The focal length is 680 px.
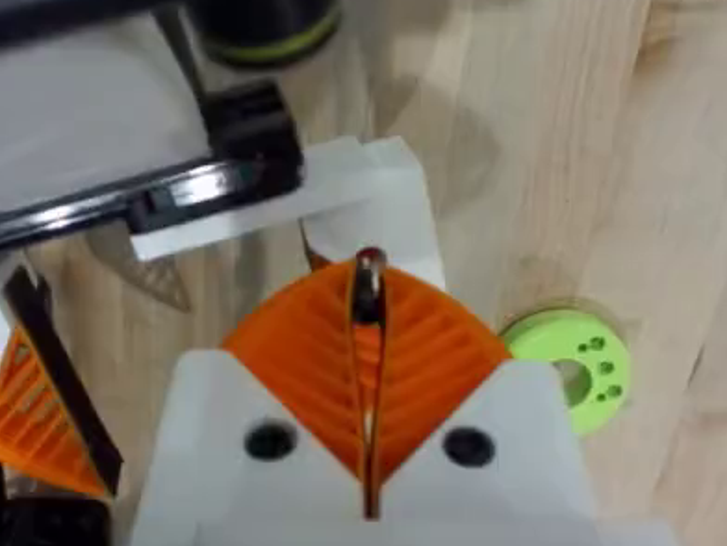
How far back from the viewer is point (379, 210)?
207mm

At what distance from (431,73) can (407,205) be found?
17.6cm

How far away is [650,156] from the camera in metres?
0.386

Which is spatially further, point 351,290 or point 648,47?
point 648,47

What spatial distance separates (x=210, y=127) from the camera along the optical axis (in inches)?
7.17

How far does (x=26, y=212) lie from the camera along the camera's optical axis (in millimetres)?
172

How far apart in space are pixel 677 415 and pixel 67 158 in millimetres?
439

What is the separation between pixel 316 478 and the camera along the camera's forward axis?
0.134 meters

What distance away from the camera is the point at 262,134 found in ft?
0.586

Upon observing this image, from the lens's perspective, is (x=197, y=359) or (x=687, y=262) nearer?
(x=197, y=359)

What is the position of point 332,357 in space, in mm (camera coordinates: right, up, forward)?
(-8, -21, 167)

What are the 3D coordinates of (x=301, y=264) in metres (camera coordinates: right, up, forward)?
(-0.037, 0.005, 0.404)

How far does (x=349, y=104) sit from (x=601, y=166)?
147 millimetres

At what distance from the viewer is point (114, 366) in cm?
42.8

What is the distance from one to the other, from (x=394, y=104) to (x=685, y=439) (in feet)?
1.016

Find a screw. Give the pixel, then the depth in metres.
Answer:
(371, 283), 0.189 metres

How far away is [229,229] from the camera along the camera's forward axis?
186mm

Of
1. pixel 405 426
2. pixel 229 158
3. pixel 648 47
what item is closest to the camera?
pixel 405 426
